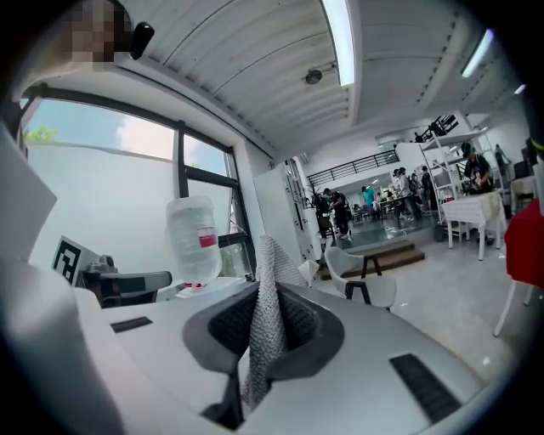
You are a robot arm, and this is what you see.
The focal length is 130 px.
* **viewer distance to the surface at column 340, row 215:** 3.4 m
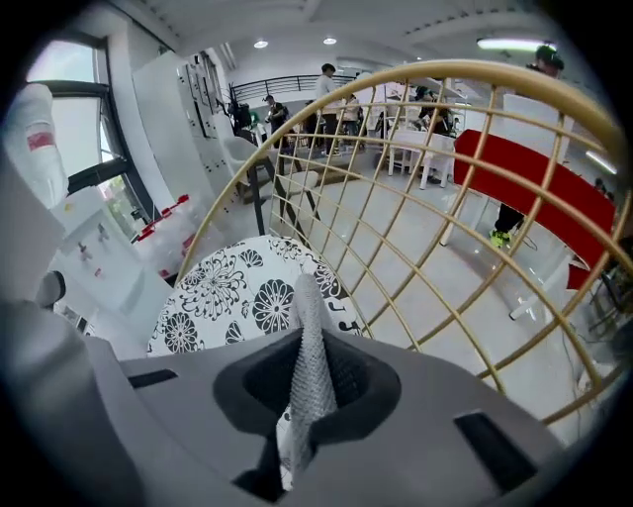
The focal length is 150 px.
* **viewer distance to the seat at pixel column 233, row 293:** 0.3 m
